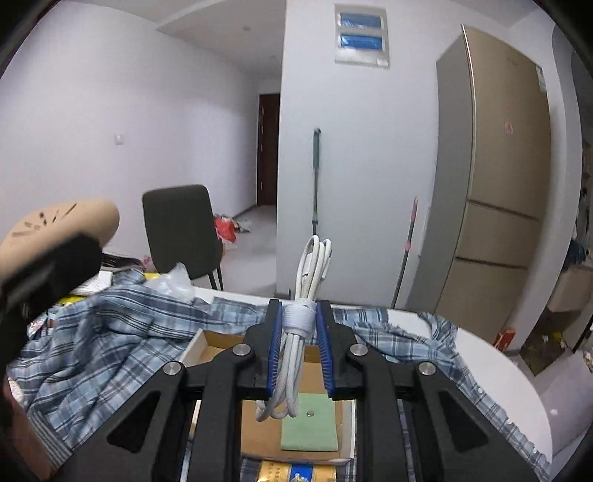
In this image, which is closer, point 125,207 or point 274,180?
point 125,207

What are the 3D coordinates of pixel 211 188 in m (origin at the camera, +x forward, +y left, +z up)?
(2.789, 1.100, 0.773)

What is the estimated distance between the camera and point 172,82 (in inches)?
62.10

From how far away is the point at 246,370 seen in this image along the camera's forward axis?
0.237 ft

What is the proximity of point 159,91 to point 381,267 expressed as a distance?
7.971 feet

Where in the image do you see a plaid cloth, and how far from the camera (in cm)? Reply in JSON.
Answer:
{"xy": [111, 334], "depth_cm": 30.7}

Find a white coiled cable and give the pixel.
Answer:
(297, 352)

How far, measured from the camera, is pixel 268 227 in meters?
3.314

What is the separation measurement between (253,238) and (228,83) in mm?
2291

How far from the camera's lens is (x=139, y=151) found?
1499 millimetres

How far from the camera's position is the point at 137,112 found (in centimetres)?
132.8

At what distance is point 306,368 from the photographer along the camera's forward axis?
1.071 ft

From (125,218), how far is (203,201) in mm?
1084

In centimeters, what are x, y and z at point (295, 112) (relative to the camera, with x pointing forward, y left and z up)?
(118.7, 0.1, 80.7)

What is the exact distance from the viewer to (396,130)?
108.6 cm

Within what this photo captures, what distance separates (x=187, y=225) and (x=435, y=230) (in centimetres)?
130.1

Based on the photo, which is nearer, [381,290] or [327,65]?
[327,65]

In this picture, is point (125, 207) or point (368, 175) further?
point (125, 207)

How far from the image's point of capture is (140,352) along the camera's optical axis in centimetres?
30.7
